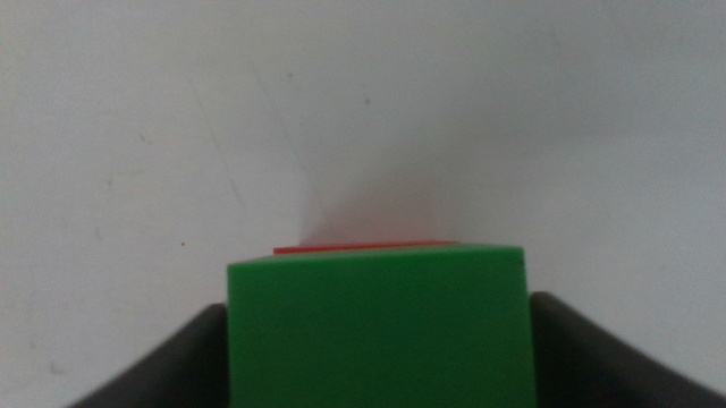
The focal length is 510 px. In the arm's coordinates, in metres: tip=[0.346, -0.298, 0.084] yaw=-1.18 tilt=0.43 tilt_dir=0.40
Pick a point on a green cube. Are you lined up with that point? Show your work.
Green cube: pixel (378, 328)
Where the gripper would land: (384, 329)
Offset right in the picture ≈ -0.001 m
Offset up in the picture ≈ 0.007 m
Picture right, in the arm's axes = (cos(yaw), sin(yaw)) = (cos(-1.18), sin(-1.18)) = (0.381, -0.925)
Picture up, in the arm's axes = (-sin(yaw), cos(yaw)) = (0.925, 0.381)
Move = offset right · picture right + offset up · picture up = -0.001 · (0.381, -0.925) + 0.007 · (0.925, 0.381) = (0.006, 0.004) m
Goal = tip + move = (0.346, -0.298) + (0.006, 0.004) = (0.352, -0.294) m
Distance to move = √(0.006² + 0.004²) = 0.007 m
Lined up (within 0.02 m)? 0.007 < 0.02, so yes
